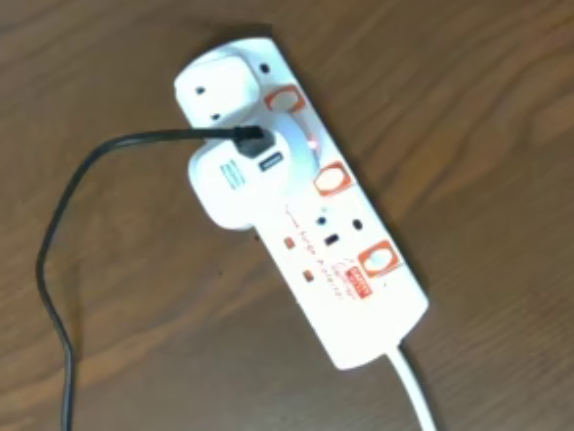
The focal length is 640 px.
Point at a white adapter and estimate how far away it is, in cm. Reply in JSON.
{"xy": [279, 189], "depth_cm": 34.3}
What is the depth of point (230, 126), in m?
0.379
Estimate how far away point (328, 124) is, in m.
0.397
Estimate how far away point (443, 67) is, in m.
0.385
